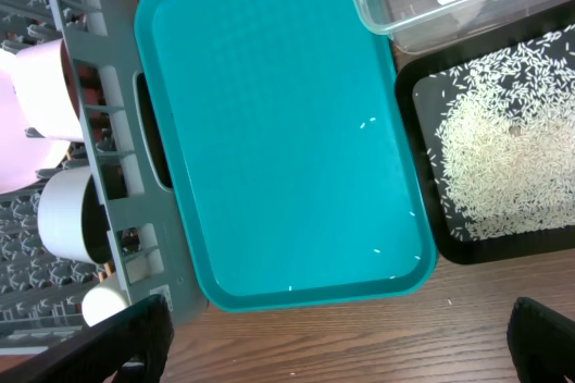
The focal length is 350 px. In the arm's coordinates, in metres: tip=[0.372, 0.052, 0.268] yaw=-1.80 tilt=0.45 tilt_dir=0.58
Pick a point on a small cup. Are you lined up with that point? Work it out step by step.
Small cup: at (72, 218)
Spot straight below the gripper: (428, 190)
Error right in the picture ≈ -0.337 m
Error up in the picture ≈ -0.033 m
Picture right, in the arm's axes = (cos(yaw), sin(yaw)) = (cos(-1.80), sin(-1.80)) = (-0.227, -0.974)
Picture up, in the arm's axes = (-sin(yaw), cos(yaw)) = (0.974, -0.227)
Move = error right × picture right + error up × picture up = -0.337 × (-0.227, -0.974) + (-0.033) × (0.974, -0.227) = (0.044, 0.336) m
Goal = tip + move = (0.372, 0.052) + (0.044, 0.336) = (0.416, 0.388) m
Distance to move = √(0.044² + 0.336²) = 0.339 m
Lined up (within 0.02 m)? 0.339 ≥ 0.02, so no
